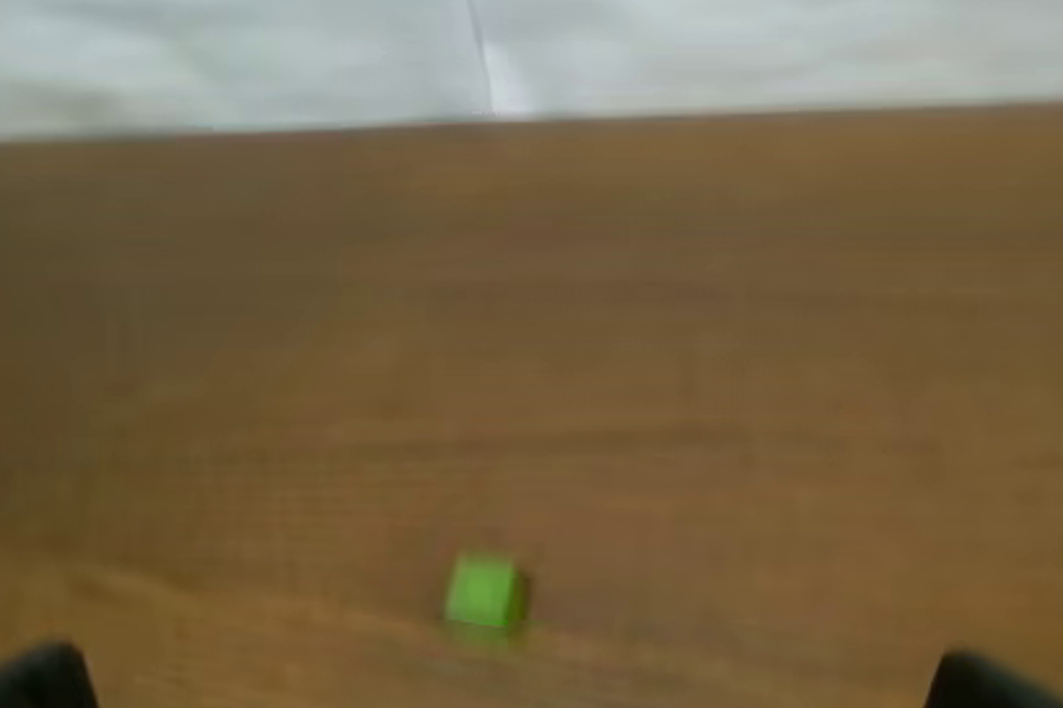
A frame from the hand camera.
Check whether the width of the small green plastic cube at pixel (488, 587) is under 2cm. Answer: No
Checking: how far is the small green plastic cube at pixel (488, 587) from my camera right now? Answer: 14.3in
